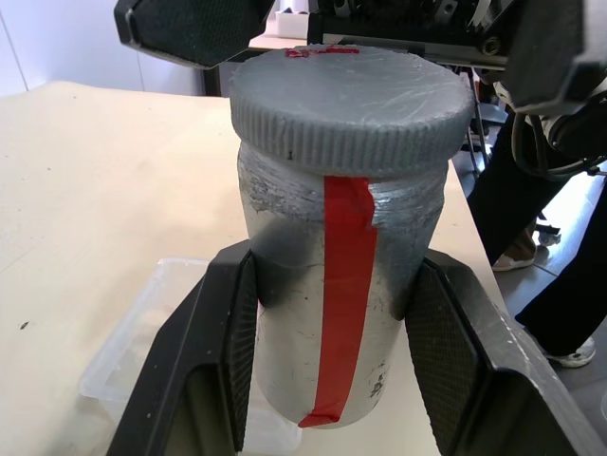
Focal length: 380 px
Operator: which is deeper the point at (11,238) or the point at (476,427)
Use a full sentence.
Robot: For the point at (11,238) versus the point at (476,427), the deeper object is the point at (11,238).
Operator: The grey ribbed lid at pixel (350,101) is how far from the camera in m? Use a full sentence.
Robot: The distance between the lens and the grey ribbed lid at pixel (350,101) is 0.064 m.
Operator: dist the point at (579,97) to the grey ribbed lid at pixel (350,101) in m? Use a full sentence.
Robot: The Euclidean distance from the point at (579,97) to the grey ribbed lid at pixel (350,101) measures 0.044 m.
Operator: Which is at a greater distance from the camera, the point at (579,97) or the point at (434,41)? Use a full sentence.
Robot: Of the pair the point at (579,97) and the point at (434,41), the one farther out is the point at (434,41).
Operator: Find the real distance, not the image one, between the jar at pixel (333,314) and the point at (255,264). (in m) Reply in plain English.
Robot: Straight-line distance, the jar at pixel (333,314) to the point at (255,264): 0.021 m.
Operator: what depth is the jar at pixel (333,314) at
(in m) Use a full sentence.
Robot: As far as I can tell, the jar at pixel (333,314) is 0.079 m from the camera.
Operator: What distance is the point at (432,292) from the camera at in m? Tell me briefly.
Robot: The point at (432,292) is at a depth of 0.076 m.
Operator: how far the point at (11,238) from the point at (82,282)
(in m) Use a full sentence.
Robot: The Euclidean distance from the point at (11,238) to the point at (82,282) measures 0.106 m.
